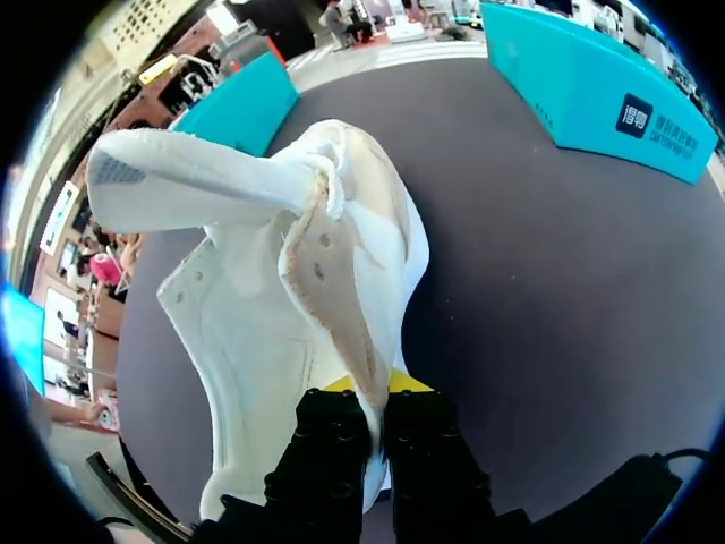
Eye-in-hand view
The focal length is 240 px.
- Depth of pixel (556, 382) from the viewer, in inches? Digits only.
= 4.7
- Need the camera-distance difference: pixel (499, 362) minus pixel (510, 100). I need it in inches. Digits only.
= -3.2
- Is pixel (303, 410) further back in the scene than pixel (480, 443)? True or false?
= False
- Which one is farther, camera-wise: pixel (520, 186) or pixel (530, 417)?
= pixel (520, 186)
